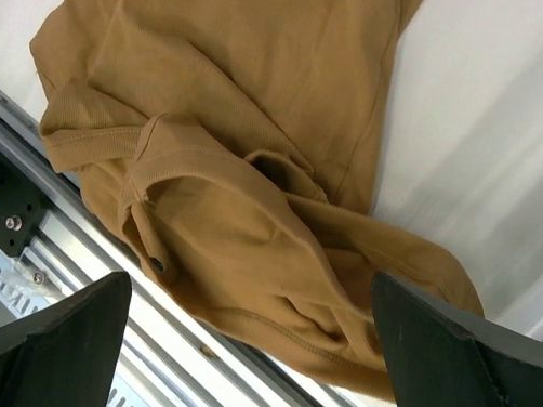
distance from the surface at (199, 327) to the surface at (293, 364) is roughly 8.6 cm
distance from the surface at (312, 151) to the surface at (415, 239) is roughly 9.0 cm
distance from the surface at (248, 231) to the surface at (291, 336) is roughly 7.8 cm
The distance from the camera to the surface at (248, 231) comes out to 27.9 cm.
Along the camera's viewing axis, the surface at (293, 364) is 28.2 cm out.
